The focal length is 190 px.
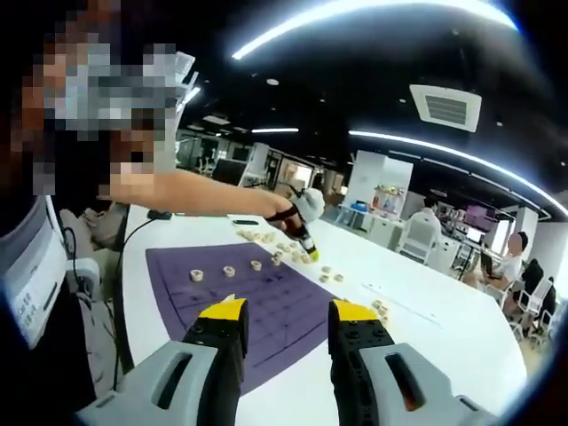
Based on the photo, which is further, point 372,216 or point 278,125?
point 278,125

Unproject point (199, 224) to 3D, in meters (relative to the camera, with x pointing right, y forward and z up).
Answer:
(-0.338, 0.648, -0.038)

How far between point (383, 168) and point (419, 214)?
1996 millimetres

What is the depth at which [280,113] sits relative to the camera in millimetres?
4112

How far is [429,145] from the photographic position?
279.5cm

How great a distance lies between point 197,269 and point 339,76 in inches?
111.71

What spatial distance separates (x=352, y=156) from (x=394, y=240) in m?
3.158

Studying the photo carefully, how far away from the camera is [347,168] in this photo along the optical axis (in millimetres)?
5220

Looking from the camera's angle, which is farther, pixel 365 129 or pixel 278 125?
pixel 278 125

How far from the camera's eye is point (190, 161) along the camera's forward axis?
4.868m

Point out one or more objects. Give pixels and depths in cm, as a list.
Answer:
- chessboard [275, 306]: 33.7 cm

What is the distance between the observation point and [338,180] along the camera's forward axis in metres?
5.281

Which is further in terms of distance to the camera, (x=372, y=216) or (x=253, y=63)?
(x=372, y=216)

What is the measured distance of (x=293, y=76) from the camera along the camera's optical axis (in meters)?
2.415

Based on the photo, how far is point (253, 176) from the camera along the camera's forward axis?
5.261m

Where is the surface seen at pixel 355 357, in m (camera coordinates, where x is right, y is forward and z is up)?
(0.026, 0.054, -0.057)

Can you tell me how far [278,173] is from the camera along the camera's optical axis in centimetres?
527.2

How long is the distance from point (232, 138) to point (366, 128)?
3.696 m
